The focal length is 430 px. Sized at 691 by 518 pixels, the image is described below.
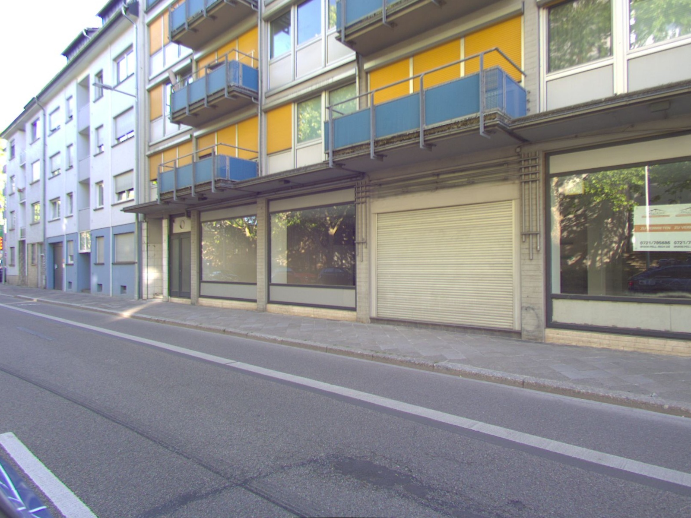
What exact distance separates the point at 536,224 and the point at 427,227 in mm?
2339

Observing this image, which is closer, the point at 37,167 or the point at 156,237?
the point at 156,237

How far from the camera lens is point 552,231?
769 centimetres

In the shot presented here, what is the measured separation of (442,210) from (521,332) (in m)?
2.84

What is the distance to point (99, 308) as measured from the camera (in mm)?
16489

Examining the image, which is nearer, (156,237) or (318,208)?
(318,208)

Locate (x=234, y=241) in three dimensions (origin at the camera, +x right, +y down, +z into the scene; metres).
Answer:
(-4.33, -0.66, 16.84)

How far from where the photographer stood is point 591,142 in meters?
7.33

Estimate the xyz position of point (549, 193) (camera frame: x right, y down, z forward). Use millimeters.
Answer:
(3631, -1133, 7681)

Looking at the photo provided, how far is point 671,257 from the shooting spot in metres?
17.7

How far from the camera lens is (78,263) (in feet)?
80.6

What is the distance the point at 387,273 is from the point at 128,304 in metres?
12.3

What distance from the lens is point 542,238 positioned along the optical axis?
7.74 m

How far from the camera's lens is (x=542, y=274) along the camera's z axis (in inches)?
303

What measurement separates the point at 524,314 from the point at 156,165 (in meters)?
15.9

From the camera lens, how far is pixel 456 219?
8.95 metres

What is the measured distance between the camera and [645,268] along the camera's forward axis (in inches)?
693

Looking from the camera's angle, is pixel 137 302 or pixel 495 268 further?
pixel 137 302

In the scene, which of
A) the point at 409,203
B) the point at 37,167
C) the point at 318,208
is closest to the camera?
the point at 409,203

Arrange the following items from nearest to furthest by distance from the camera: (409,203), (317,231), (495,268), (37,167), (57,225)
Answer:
(495,268) → (409,203) → (317,231) → (57,225) → (37,167)

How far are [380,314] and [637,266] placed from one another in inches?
534

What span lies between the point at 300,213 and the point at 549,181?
723 cm

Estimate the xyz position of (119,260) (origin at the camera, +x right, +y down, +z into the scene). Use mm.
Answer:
(-10734, 59, 20483)
